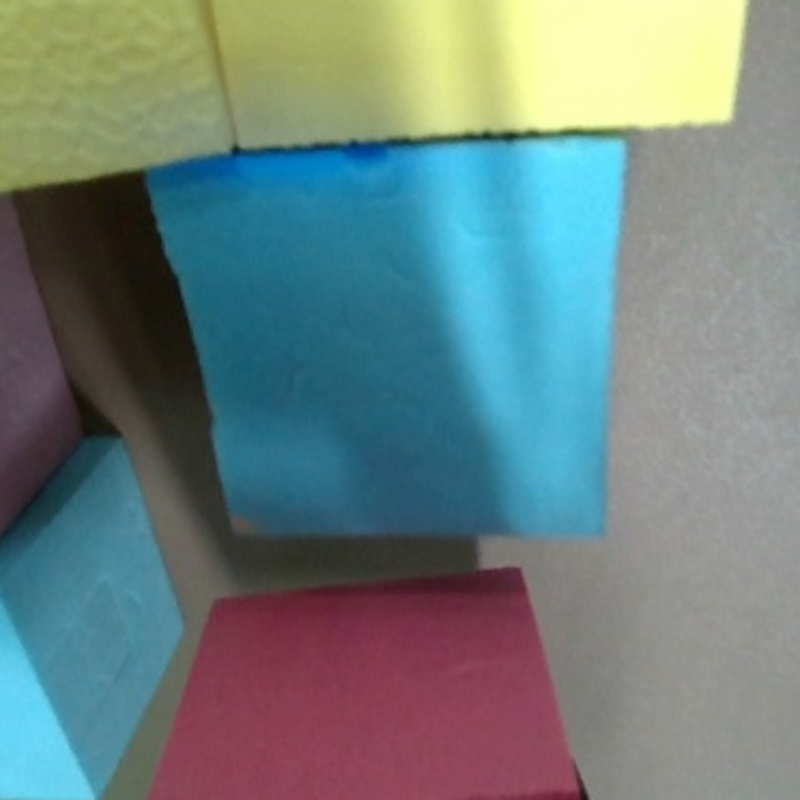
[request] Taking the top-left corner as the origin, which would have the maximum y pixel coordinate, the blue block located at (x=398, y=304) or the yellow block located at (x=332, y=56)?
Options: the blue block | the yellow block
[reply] the blue block
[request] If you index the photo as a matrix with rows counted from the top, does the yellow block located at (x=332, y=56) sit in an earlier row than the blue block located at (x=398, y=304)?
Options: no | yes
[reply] yes
